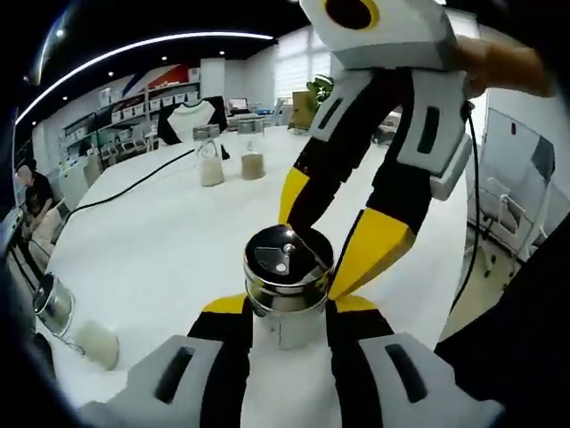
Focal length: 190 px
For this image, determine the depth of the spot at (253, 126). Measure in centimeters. about 33.5 cm
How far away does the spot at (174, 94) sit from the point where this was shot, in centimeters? about 323.4 cm
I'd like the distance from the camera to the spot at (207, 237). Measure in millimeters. about 227 mm
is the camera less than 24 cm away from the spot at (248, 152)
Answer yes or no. no
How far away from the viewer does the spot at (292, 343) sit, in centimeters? about 10.7 cm
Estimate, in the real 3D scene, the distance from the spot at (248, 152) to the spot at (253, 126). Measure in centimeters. about 5.4 cm
